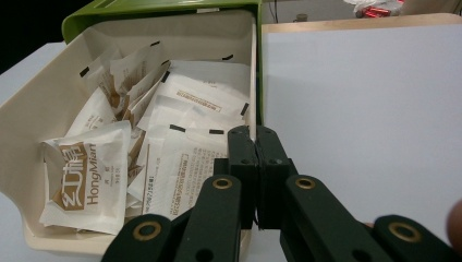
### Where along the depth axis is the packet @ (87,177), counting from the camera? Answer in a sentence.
Its depth is about 143 millimetres.

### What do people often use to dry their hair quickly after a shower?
A hair dryer

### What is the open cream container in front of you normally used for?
It is normally used for holding and storing small items.

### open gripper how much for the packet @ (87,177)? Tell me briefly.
Probably around 52 millimetres.

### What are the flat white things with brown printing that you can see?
They are small sealed packets.

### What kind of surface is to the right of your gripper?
A plain white tabletop

